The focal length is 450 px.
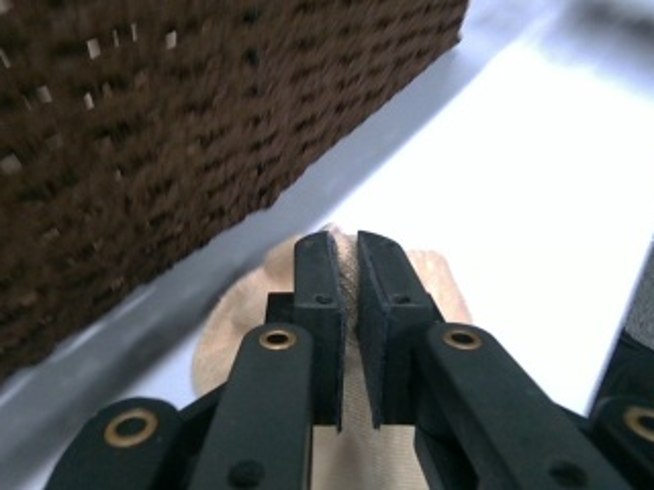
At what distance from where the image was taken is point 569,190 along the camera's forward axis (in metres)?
0.228

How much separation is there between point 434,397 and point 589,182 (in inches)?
8.11

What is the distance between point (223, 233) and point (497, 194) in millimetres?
132

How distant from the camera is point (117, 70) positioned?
0.345 ft

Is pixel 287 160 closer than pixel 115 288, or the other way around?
pixel 115 288

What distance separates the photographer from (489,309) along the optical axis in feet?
0.594

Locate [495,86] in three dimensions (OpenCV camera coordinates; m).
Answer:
(0.102, -0.097, 0.277)

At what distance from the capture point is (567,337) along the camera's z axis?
0.177 meters

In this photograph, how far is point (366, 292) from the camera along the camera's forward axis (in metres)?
0.094

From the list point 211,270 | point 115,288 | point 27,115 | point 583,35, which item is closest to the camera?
point 27,115

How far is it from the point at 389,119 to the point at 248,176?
4.13 inches

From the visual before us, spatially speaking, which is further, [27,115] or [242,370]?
[27,115]

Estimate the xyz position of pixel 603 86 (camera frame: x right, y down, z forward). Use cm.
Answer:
(17.4, -10.0, 28.9)

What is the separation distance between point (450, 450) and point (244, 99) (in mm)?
122

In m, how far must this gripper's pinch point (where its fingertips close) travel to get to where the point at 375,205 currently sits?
0.099

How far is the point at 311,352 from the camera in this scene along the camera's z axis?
0.070m

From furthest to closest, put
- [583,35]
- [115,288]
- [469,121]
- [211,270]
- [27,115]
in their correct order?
[583,35]
[469,121]
[211,270]
[115,288]
[27,115]

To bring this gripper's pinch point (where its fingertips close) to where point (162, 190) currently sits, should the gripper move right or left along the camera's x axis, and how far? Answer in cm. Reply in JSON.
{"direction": "left", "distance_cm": 5.6}

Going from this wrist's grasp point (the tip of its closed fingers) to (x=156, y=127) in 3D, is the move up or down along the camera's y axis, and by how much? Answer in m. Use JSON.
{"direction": "up", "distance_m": 0.042}

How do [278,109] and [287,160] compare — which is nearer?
[278,109]

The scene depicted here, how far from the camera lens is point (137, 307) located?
0.533 feet

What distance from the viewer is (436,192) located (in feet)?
0.711

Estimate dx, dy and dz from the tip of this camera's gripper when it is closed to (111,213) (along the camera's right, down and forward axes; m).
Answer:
(-0.067, -0.017, 0.016)

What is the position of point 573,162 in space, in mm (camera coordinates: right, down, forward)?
(129, -44, 241)

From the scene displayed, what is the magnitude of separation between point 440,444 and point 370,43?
0.583ft

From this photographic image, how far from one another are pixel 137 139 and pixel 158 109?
1.0 centimetres

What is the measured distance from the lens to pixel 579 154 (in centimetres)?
24.6
